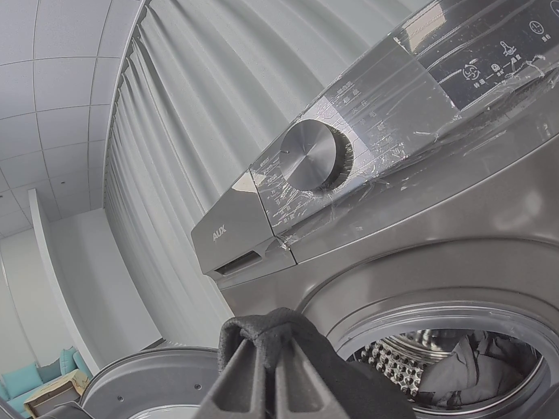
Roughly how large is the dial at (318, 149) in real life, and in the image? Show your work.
Real span ≈ 5.9 cm
Edge pixels: (304, 192), (327, 123)
Span in pixels = √((327 - 304)² + (192 - 123)²) = 73 px
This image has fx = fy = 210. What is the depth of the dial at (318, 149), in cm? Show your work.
Distance = focal length × real span / span in pixels = 210 × 5.9 / 73 = 17.0 cm
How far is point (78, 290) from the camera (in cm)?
271.1
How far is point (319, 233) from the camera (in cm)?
19.8
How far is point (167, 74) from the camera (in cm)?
116.4
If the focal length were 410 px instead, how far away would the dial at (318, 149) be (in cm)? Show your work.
Distance = focal length × real span / span in pixels = 410 × 5.9 / 73 = 33.1 cm
